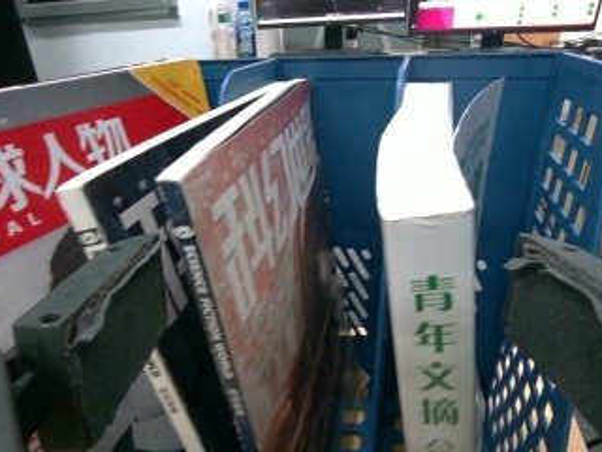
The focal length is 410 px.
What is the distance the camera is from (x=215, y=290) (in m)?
0.113

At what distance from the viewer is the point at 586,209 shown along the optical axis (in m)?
0.180

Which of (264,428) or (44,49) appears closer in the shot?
(264,428)

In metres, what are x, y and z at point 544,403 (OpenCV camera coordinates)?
(0.125, 0.091, 0.208)

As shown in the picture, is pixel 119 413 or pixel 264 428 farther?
pixel 119 413

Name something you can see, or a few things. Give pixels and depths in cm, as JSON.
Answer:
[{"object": "red-covered magazine", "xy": [268, 262], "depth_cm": 15.5}]

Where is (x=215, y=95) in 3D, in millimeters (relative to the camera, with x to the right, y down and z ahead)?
(-59, -90, 281)

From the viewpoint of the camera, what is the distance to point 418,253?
0.082 metres

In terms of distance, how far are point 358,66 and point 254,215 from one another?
15.1cm

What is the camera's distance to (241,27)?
1454 millimetres

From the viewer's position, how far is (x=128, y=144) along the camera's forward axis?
235 millimetres

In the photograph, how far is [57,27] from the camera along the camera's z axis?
144.0cm

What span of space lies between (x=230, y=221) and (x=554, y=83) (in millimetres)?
209

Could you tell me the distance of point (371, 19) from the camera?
155.9 centimetres

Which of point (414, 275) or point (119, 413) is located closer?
point (414, 275)

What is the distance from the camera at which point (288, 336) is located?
0.177 meters

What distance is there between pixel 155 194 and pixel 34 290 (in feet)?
0.329

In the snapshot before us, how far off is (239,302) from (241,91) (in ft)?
0.424
